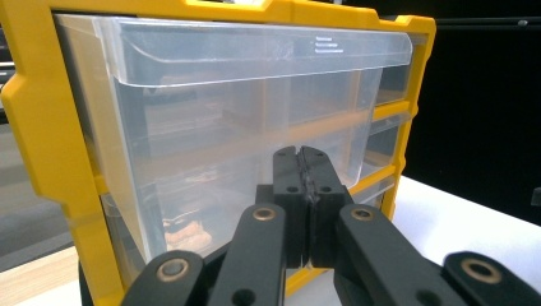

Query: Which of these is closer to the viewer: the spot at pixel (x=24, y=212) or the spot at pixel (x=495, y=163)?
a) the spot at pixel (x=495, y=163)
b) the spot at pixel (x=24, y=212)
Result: a) the spot at pixel (x=495, y=163)
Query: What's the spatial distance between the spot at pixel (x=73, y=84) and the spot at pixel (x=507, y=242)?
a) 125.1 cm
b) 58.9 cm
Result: b) 58.9 cm
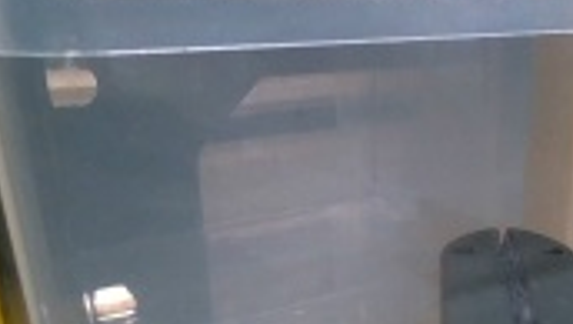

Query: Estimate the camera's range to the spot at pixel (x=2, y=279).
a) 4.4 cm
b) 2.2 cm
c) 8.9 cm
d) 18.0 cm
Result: c) 8.9 cm
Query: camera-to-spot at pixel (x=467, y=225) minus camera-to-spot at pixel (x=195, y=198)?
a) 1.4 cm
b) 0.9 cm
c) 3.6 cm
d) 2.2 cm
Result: c) 3.6 cm
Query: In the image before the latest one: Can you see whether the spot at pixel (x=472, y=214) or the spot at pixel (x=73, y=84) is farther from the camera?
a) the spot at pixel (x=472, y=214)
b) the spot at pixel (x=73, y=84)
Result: a) the spot at pixel (x=472, y=214)
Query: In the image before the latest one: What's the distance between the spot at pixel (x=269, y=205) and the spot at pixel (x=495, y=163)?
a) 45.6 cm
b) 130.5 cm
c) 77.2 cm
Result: b) 130.5 cm
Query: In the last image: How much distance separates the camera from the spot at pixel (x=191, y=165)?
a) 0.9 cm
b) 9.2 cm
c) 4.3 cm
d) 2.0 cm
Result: b) 9.2 cm
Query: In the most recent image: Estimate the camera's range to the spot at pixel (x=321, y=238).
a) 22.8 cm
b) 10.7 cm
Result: b) 10.7 cm
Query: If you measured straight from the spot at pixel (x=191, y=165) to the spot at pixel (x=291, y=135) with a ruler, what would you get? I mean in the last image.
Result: 1.4 cm
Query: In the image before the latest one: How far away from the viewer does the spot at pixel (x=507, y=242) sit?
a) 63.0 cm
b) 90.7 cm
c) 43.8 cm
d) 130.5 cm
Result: c) 43.8 cm
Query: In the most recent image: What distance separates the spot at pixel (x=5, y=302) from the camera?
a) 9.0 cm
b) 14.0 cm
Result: a) 9.0 cm
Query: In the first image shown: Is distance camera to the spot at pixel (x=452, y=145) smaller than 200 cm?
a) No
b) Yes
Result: b) Yes
